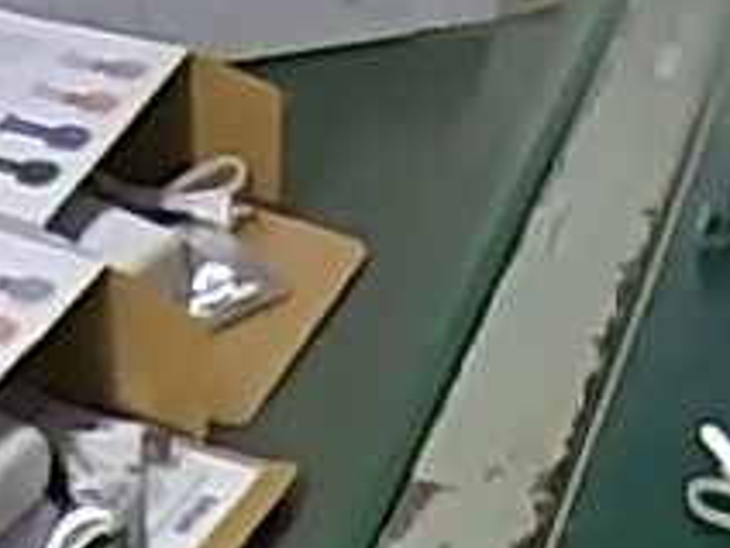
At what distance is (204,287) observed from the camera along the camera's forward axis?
63.7 centimetres

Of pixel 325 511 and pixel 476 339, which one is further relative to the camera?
pixel 476 339

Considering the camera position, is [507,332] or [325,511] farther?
[507,332]

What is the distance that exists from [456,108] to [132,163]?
13.5 cm

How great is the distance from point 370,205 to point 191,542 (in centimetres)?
16.6

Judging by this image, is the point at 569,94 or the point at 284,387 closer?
the point at 284,387

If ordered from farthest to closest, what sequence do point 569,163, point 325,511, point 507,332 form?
point 569,163, point 507,332, point 325,511

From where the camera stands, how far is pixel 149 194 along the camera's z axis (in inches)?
25.85

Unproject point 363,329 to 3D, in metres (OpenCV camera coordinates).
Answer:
(-0.001, 0.017, 0.627)

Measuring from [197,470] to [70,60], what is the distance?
151mm

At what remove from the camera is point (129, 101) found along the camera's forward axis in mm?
628

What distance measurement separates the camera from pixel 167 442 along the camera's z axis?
569 mm

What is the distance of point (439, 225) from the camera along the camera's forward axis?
66.6 cm

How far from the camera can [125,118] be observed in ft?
2.047

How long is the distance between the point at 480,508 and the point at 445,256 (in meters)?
0.121

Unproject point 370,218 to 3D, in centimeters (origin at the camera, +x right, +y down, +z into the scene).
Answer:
(0.1, -1.8, 66.5)

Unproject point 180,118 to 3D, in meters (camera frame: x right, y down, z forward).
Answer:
(-0.058, -0.048, 0.642)

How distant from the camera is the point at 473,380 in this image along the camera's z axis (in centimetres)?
60.0

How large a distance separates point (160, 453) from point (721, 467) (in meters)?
0.151

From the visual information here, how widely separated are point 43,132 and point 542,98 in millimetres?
192

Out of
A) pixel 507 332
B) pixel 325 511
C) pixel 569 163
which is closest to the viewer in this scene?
pixel 325 511

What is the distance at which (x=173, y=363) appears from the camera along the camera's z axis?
1.898ft

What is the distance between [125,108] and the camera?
627mm
